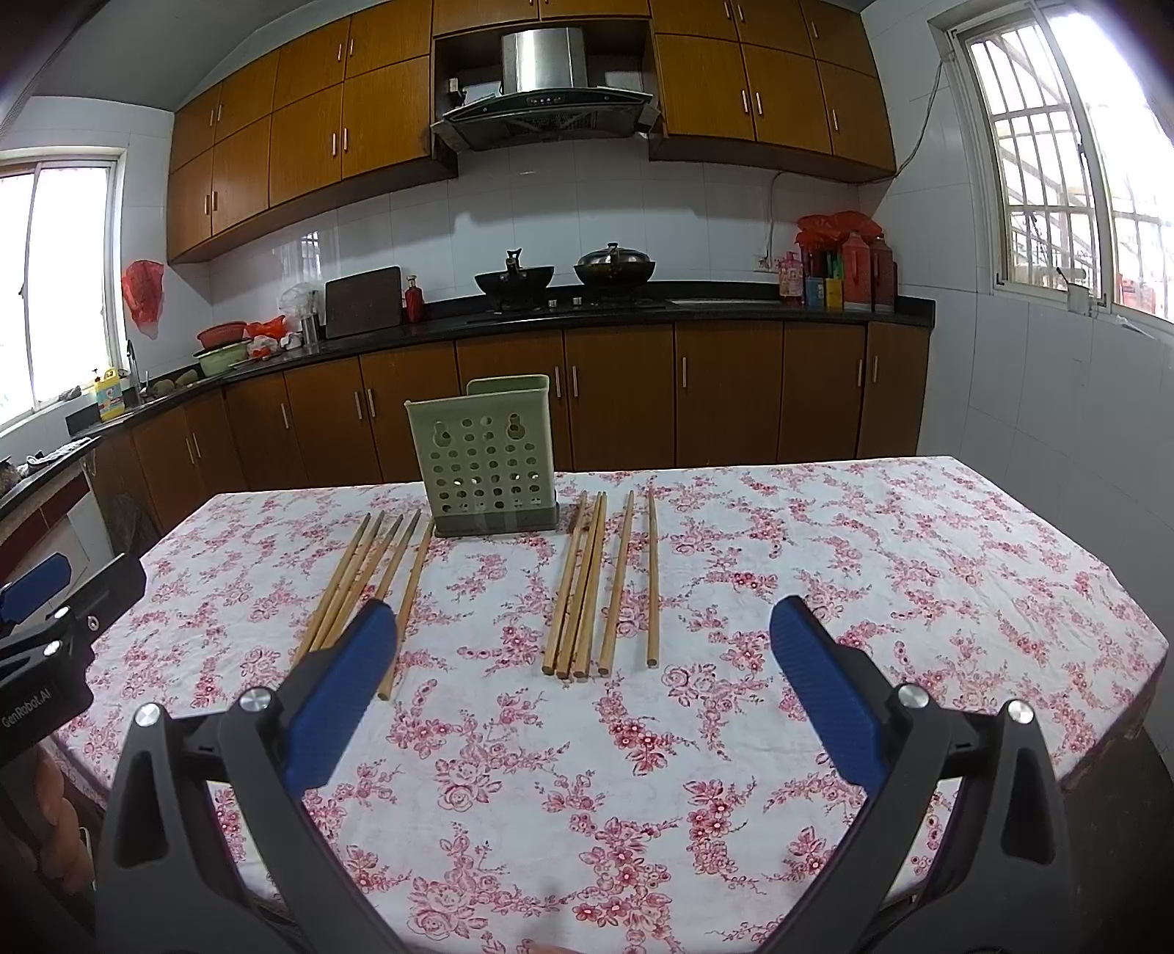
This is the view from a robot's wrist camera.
> Would a ruler show the pale green perforated utensil holder as wider than 7 centimetres?
Yes.
> Is the pale green perforated utensil holder nearer to the camera than the floral cloth, or the other way round?
The floral cloth.
> What is the true 3D distance from the pale green perforated utensil holder at (483, 445) to the wooden chopstick at (629, 508)? [cm] No need to be exact. Write numbers in words.
Seventeen centimetres.
> What distance separates the bamboo chopstick at (422, 551) from the camera? [cm] No need to be exact. Write numbers in words.
Forty-two centimetres.
> distance the floral cloth at (642, 809) and the bamboo chopstick at (422, 551)
[cm] No need to be exact. Write numbers in words.
Thirty-two centimetres.
